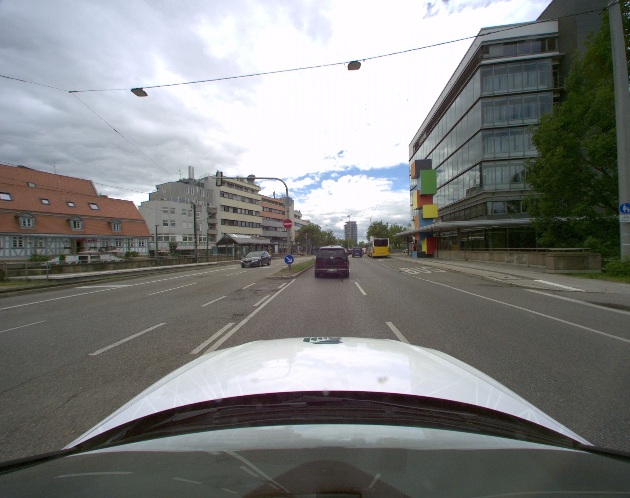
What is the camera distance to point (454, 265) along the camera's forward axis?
54.0 feet

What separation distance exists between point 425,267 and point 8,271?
27171 millimetres

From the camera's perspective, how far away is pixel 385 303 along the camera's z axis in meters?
6.74

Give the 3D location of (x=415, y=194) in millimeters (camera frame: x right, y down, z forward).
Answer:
(12402, -6791, 30483)

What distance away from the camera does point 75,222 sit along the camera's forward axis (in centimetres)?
3534

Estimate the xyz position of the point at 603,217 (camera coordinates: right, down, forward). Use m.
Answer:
(14.00, -1.44, 11.61)

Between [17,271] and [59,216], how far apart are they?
1031 inches

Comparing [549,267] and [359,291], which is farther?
[549,267]

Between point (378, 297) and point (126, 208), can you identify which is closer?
point (378, 297)

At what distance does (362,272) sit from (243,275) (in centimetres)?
757

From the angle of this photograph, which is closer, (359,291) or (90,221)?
(359,291)

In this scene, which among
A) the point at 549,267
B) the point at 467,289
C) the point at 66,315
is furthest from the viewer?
the point at 549,267

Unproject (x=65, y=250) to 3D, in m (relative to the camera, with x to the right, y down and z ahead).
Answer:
(-35.18, 0.44, 32.68)

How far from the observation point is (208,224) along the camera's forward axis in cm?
6353

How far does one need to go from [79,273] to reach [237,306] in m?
18.4

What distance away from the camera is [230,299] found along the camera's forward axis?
7.61m

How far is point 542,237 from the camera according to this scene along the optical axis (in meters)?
14.8

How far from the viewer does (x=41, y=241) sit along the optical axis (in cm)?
2883

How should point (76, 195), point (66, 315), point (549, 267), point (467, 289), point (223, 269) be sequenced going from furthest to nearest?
point (76, 195) → point (223, 269) → point (549, 267) → point (467, 289) → point (66, 315)

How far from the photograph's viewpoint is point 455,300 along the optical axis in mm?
6981

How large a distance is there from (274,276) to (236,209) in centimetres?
6287

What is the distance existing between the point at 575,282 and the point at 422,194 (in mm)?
22166

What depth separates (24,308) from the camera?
707 centimetres
